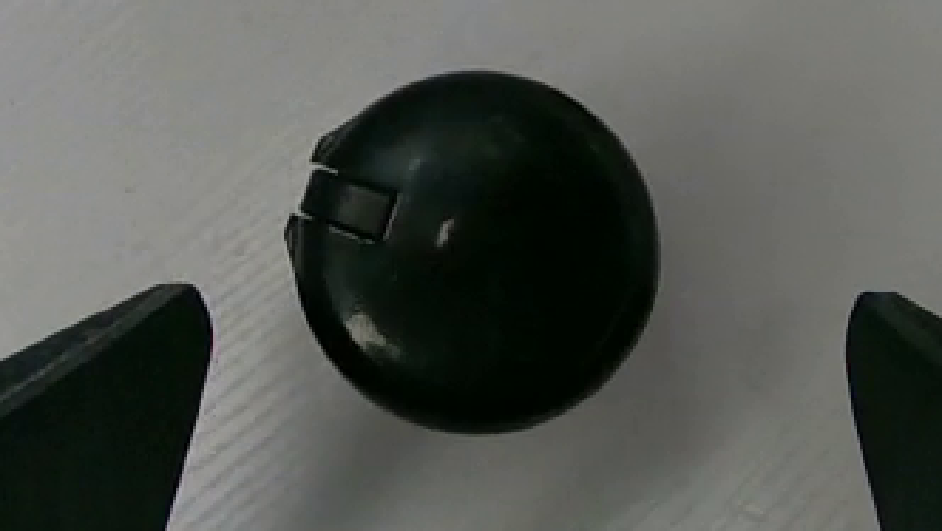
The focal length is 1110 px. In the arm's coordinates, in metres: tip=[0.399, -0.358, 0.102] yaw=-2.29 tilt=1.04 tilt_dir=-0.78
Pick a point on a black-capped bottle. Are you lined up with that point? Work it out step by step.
Black-capped bottle: at (472, 245)
Spot straight below the gripper: (526, 315)
Gap right in the picture: about -0.008 m
Gap up in the picture: about 0.006 m
Picture right, in the arm's axes = (cos(yaw), sin(yaw)) = (cos(-2.29), sin(-2.29)) = (-0.659, -0.752)
Picture up, in the arm's axes = (-sin(yaw), cos(yaw)) = (0.752, -0.659)
Move = gap right * picture right + gap up * picture up = -0.008 * (-0.659, -0.752) + 0.006 * (0.752, -0.659) = (0.010, 0.002) m
Target = tip + move = (0.399, -0.358) + (0.010, 0.002) = (0.409, -0.356) m
Distance to move = sqrt(0.010^2 + 0.002^2) = 0.010 m
Lined up (within 0.02 m)? 0.010 < 0.02, so yes
